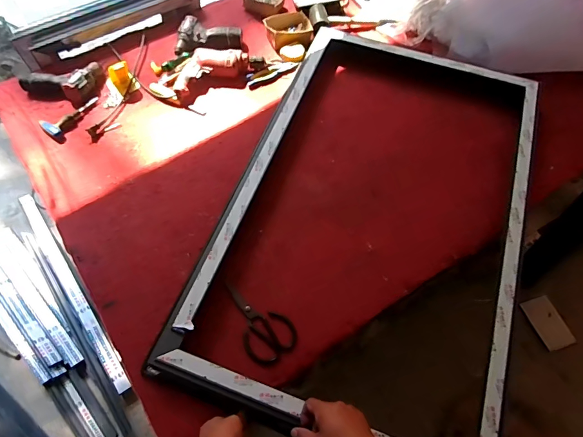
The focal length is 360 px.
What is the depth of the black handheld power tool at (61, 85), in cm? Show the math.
Opposite edges: (21, 88), (104, 74)
Real size parallel to the image plane ≈ 25.5 cm
Apparent size = sqrt((104 - 21)^2 + (88 - 74)^2) = 84 px
Depth = focal length * real size / apparent size = 360 * 25.5 / 84 = 109.3 cm
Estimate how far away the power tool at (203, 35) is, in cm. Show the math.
Opposite edges: (177, 36), (241, 30)
Real size parallel to the image plane ≈ 21.4 cm
Apparent size = sqrt((241 - 177)^2 + (36 - 30)^2) = 64 px
Depth = focal length * real size / apparent size = 360 * 21.4 / 64 = 120.4 cm
